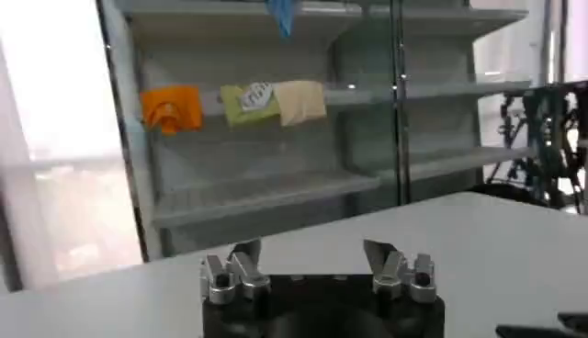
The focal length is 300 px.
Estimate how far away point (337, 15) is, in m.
1.245
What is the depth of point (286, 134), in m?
1.525
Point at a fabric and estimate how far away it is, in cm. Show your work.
Pixel: (172, 107)
Endpoints: (143, 115), (200, 105)
Size in the image = √((200 - 143)² + (115 - 105)²) = 58 px
True size ≈ 18.3 cm
Depth = focal length · true size / size in the image = 300 · 18.3 / 58 = 94.7 cm
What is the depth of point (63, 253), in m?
1.470
